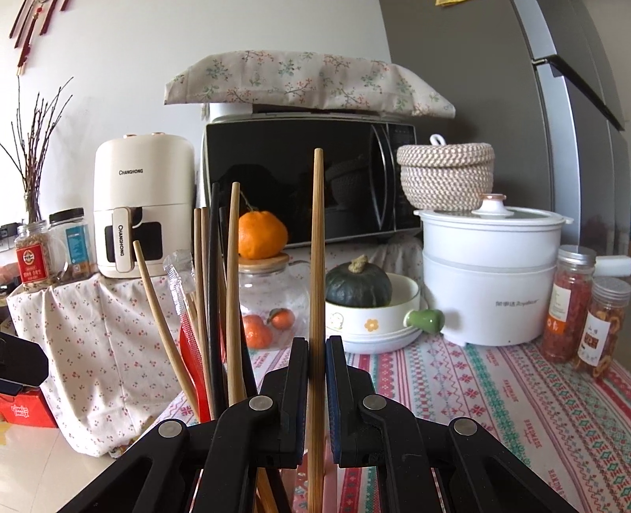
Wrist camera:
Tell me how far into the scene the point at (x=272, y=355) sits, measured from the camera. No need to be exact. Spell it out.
Forty centimetres

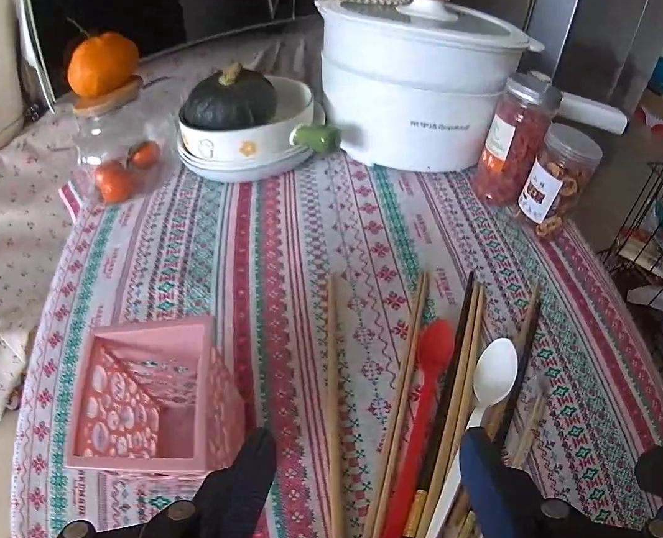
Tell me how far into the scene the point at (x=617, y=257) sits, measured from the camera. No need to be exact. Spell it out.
Forty-six centimetres

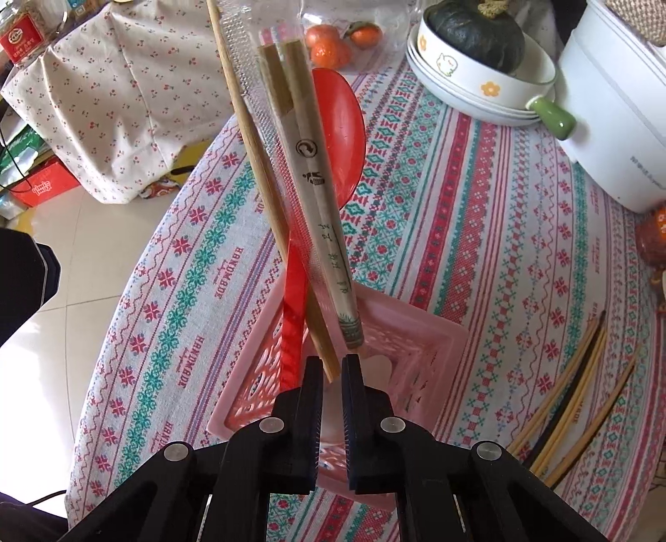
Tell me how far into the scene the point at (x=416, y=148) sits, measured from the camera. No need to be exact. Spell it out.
Twenty-five centimetres

